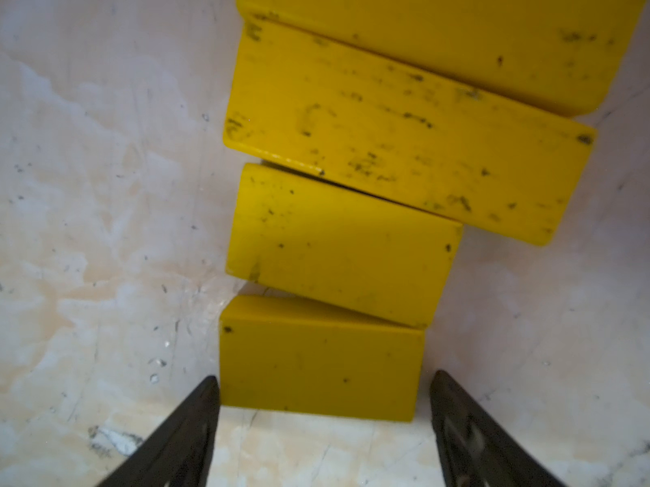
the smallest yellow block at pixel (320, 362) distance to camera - 8.2 cm
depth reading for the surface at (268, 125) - 7.0 cm
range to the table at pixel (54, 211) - 9.0 cm
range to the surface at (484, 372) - 9.8 cm
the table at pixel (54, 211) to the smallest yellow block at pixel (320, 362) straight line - 10.0 cm
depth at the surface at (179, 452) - 7.5 cm
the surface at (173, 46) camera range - 7.9 cm
